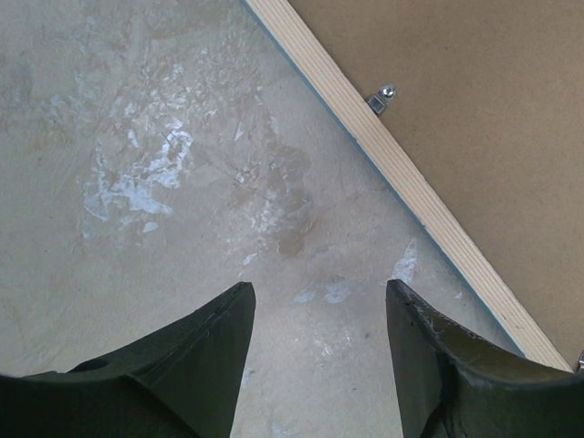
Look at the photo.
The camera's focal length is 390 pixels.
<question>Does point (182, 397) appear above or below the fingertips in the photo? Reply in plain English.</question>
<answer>Point (182, 397) appears below the fingertips in the photo.</answer>
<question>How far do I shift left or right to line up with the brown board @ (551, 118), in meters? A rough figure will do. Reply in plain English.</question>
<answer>The off-center distance of the brown board @ (551, 118) from the gripper centerline is 0.11 m right.</answer>
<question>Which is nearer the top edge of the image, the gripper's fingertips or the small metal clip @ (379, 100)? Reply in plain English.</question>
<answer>The small metal clip @ (379, 100) is closer to the top edge than the gripper's fingertips.</answer>
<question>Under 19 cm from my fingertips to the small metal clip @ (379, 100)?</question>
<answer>Yes.</answer>
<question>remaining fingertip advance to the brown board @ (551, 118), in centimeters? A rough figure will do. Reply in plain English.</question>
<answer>Depth-wise, along the approach, the brown board @ (551, 118) lies in front of the fingers by 9 cm.</answer>
